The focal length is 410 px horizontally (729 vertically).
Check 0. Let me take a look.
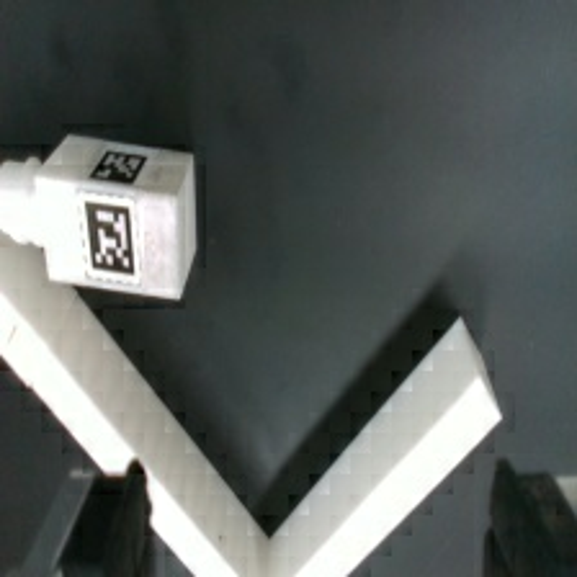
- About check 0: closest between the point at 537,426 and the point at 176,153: point at 176,153
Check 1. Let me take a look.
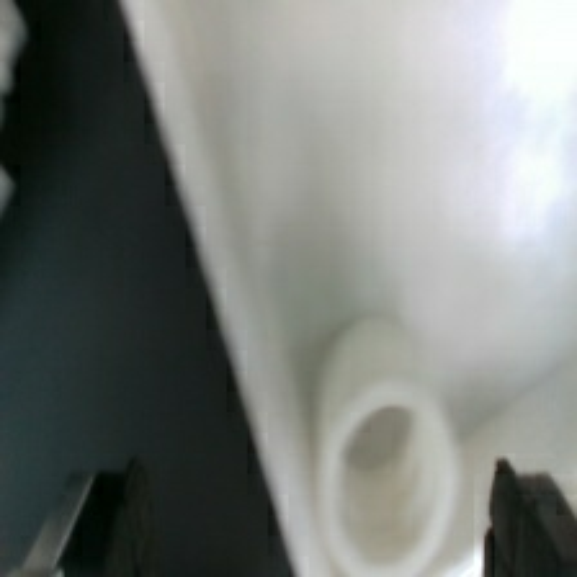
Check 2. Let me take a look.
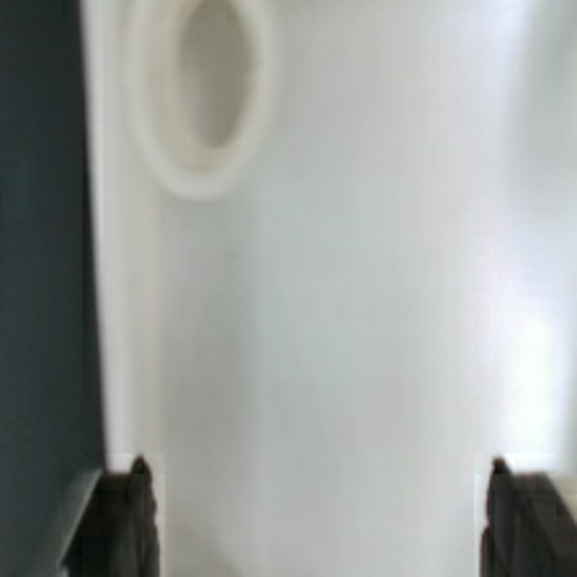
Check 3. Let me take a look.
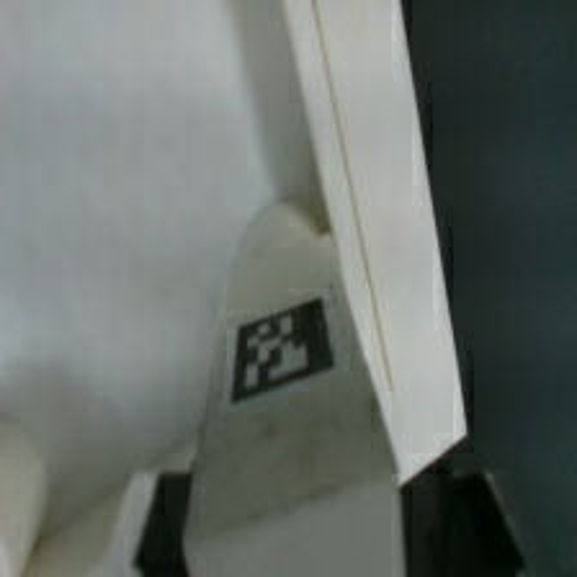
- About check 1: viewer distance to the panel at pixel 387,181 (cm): 11.9
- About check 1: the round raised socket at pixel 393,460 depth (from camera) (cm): 12.7
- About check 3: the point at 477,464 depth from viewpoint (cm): 17.3
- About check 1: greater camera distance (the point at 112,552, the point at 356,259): point at 356,259
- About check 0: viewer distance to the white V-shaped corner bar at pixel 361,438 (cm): 23.8
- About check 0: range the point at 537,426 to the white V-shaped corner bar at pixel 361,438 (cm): 10.3
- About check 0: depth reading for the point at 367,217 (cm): 20.8
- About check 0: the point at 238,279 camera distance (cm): 22.0
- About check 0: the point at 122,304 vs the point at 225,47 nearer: point at 225,47
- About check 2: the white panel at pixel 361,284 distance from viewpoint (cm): 13.2
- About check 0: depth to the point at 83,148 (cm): 19.6
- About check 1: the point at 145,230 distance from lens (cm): 12.1
